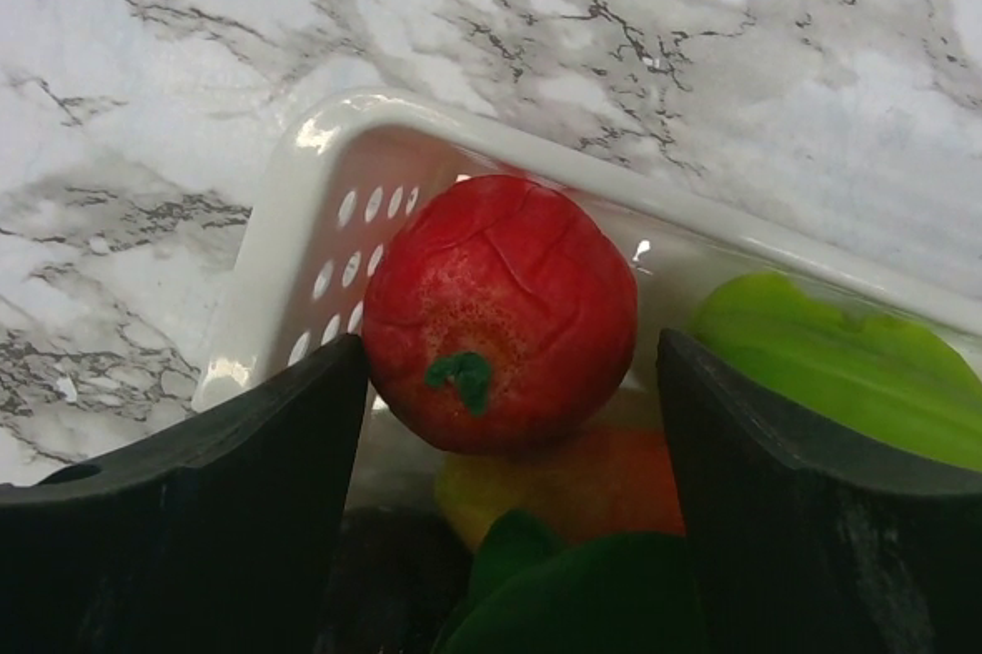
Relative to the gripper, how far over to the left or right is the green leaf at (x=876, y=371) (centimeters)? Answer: Right 8.1 centimetres.
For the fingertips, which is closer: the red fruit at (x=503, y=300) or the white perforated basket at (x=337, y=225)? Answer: The red fruit.
